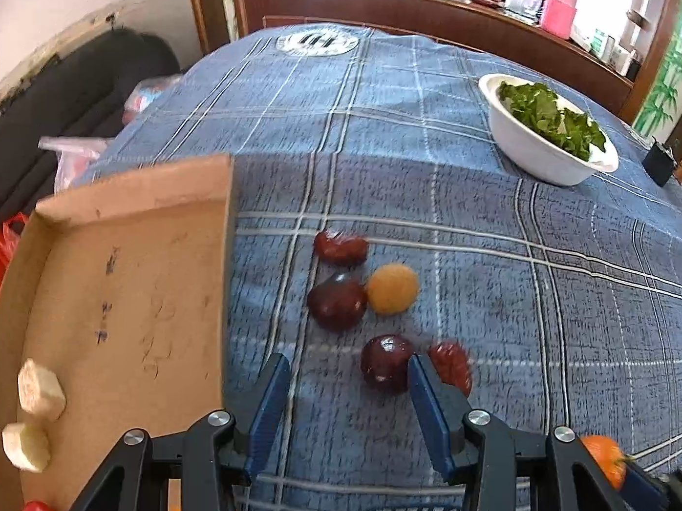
Question: Edge to edge, how wide is the round yellow fruit, in cm?
Answer: 2.7 cm

Question: I'm trying to figure out if the shallow cardboard tray or the wrinkled red date is closer to the camera. Which?
Answer: the wrinkled red date

Question: Can you measure the wrinkled red date located at [452, 367] to the dark plum located at [387, 364], in cm?
Answer: 3.1 cm

Question: the depth at the round yellow fruit, in cm?
Answer: 14.5 cm

